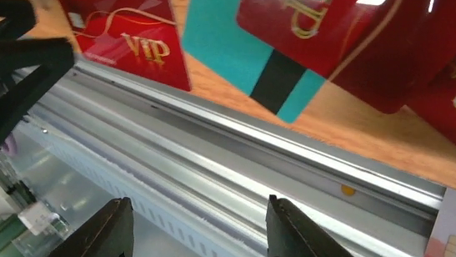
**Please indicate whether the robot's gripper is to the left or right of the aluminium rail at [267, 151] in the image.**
left

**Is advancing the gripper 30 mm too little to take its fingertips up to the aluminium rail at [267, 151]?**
yes

